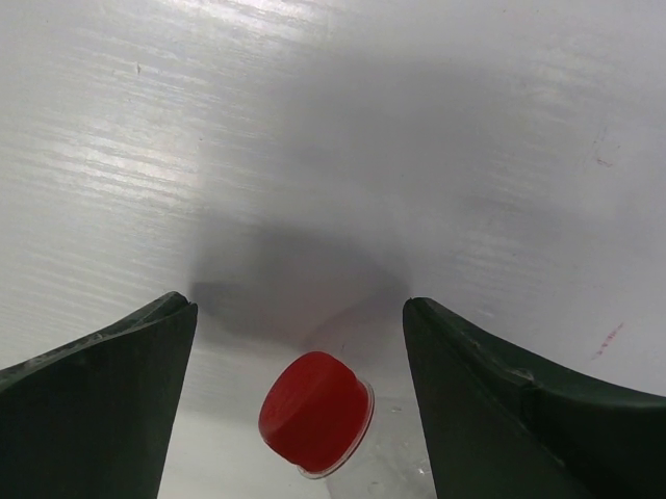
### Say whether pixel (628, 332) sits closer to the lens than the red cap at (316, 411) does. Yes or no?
no

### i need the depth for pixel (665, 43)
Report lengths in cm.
The camera is 13.1 cm from pixel (665, 43).

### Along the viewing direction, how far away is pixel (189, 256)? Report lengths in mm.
About 149 mm from the camera.

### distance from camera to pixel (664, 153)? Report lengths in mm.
I'd say 143 mm.

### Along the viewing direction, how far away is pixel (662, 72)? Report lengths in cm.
Roughly 13.4 cm from the viewpoint.

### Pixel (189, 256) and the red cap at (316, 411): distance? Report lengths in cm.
6.5 cm

